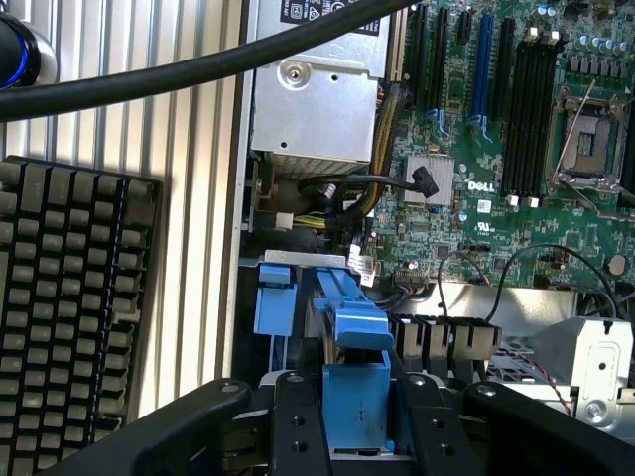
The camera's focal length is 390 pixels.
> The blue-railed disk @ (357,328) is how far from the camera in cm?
About 11.2 centimeters from the camera.
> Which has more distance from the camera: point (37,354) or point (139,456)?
My answer is point (37,354).
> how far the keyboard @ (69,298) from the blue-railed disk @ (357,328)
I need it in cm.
Just about 30.2 centimeters.
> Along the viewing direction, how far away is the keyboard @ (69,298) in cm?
It's roughly 32.1 centimeters from the lens.
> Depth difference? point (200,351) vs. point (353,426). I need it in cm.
The gap is 25.2 centimeters.
